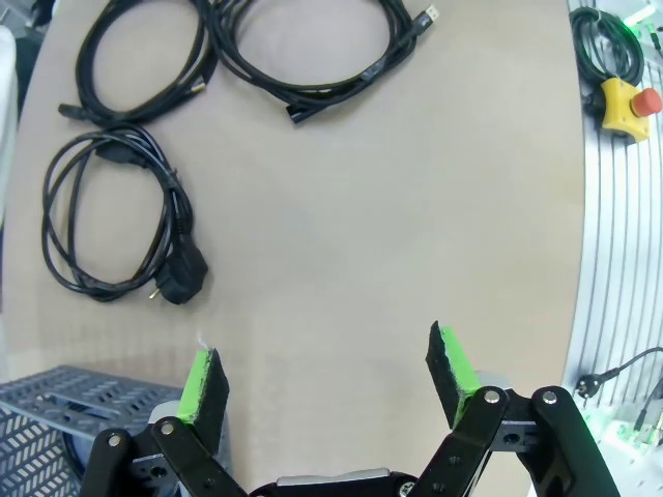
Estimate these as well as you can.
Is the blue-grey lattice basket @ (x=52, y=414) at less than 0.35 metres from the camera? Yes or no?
Yes
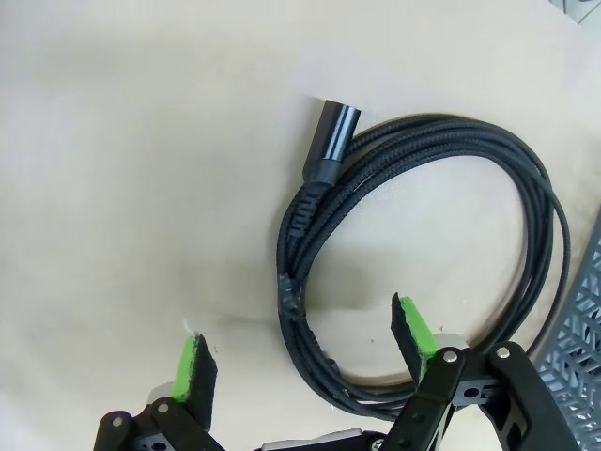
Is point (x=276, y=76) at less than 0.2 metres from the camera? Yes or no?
Yes
